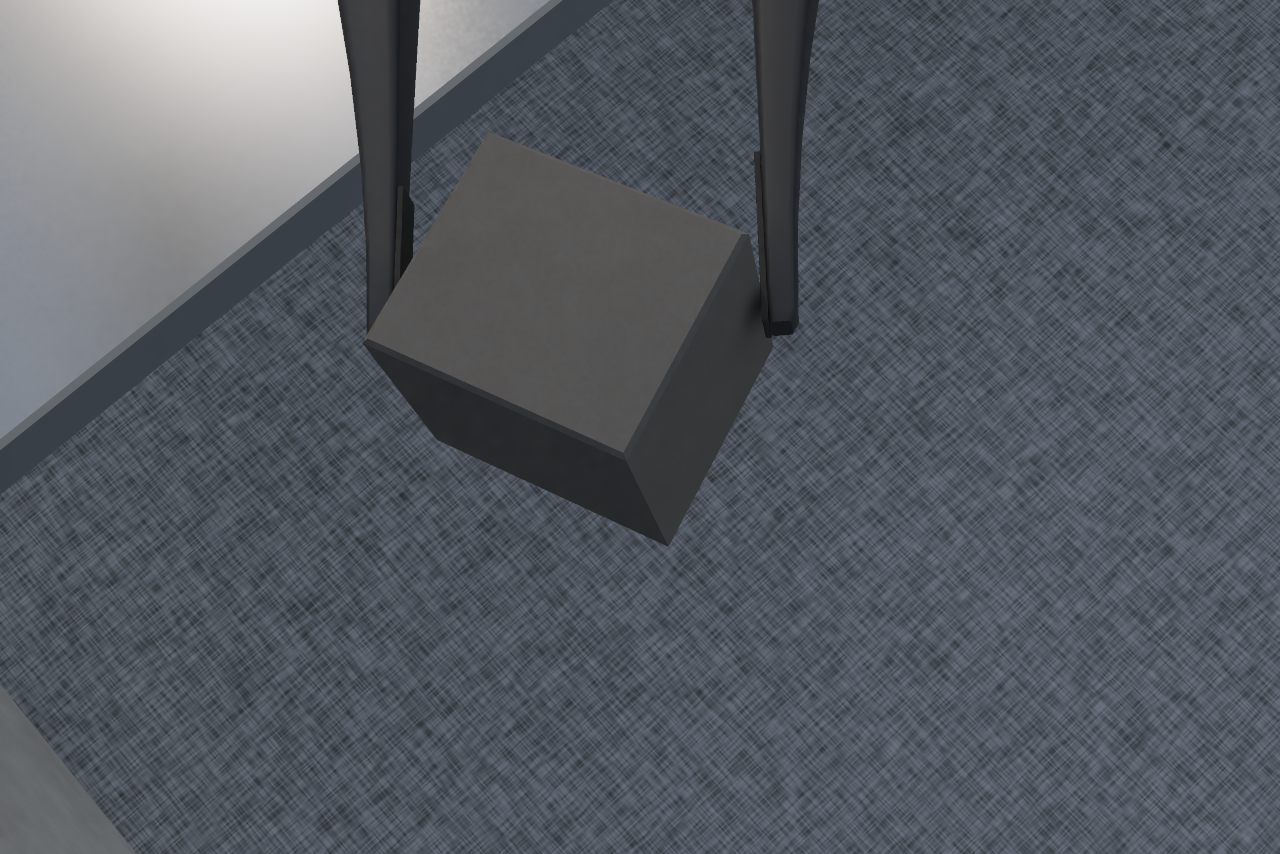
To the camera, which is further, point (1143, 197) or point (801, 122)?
point (1143, 197)

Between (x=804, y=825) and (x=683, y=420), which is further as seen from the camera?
(x=804, y=825)

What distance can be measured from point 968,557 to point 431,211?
473 millimetres

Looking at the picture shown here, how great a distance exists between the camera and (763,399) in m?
1.24

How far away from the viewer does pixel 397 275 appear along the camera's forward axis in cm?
25.2

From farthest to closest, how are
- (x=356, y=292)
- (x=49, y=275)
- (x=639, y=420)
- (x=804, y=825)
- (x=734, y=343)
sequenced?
(x=356, y=292), (x=804, y=825), (x=49, y=275), (x=734, y=343), (x=639, y=420)

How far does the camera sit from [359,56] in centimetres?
26.3

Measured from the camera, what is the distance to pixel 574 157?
1298 mm

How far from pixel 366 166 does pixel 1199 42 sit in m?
1.20

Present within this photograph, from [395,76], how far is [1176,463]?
105.6cm

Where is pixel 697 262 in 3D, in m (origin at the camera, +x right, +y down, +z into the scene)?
(0.008, -0.022, 0.226)

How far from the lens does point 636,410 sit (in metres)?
0.22

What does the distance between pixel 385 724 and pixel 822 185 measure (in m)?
0.51

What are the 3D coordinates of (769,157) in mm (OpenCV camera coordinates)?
(19, -39, 248)

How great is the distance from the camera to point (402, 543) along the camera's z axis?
1211mm

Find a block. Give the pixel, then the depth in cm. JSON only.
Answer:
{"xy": [577, 334], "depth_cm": 22.5}

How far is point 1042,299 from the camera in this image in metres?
1.26

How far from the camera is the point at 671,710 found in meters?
1.18
